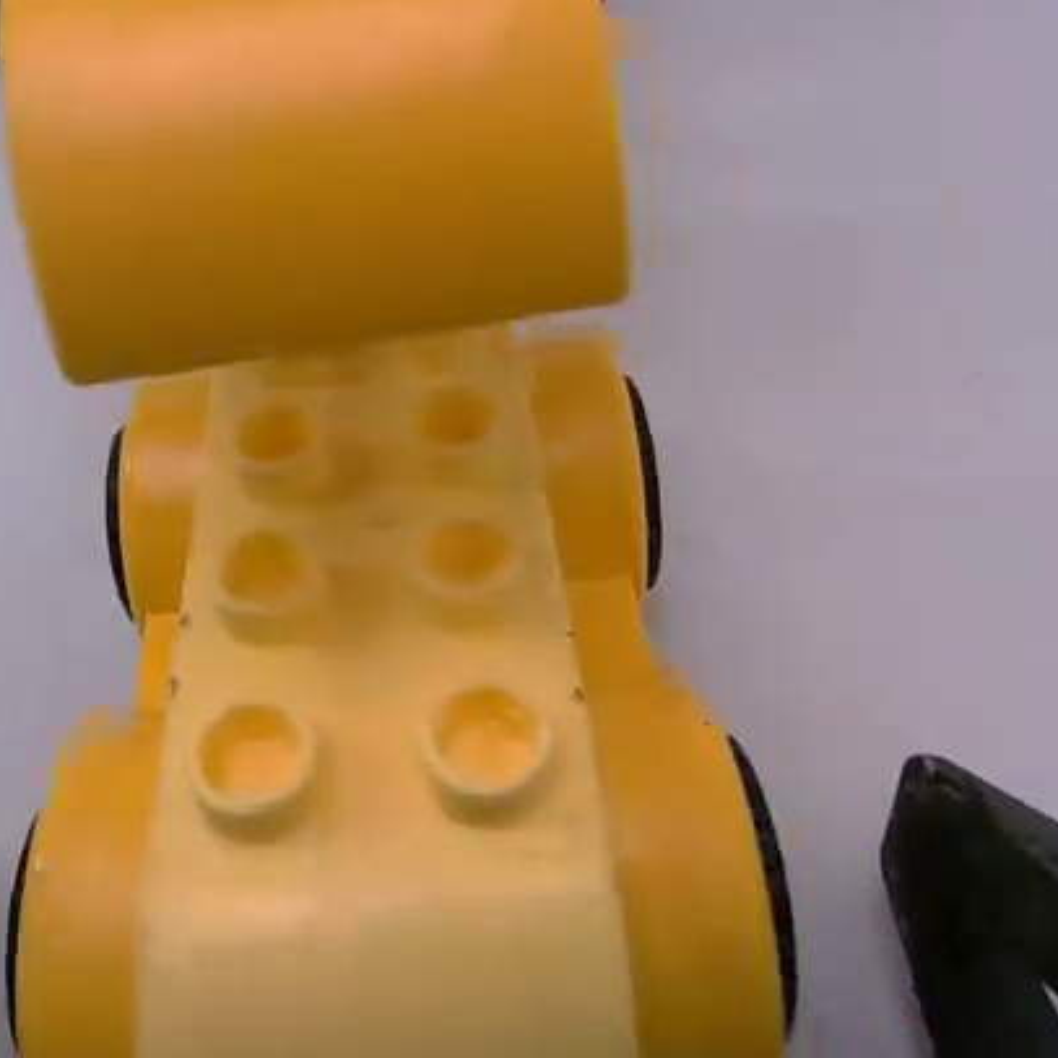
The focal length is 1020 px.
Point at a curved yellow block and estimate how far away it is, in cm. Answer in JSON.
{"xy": [310, 123], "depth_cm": 5.4}
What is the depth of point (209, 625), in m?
0.071
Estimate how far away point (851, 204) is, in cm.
18.7
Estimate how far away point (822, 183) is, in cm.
19.3
